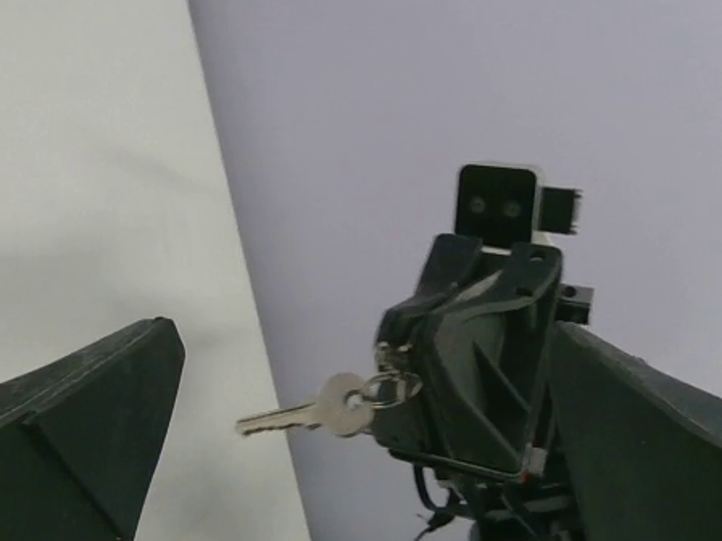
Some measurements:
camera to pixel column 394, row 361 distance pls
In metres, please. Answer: 0.183m
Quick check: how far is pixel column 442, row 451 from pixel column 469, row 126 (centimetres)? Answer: 48.5cm
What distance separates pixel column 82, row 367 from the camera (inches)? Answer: 4.3in
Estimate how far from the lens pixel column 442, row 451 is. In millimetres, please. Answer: 227mm
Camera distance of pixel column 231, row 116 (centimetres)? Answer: 70.0cm
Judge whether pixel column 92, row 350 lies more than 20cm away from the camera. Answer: no
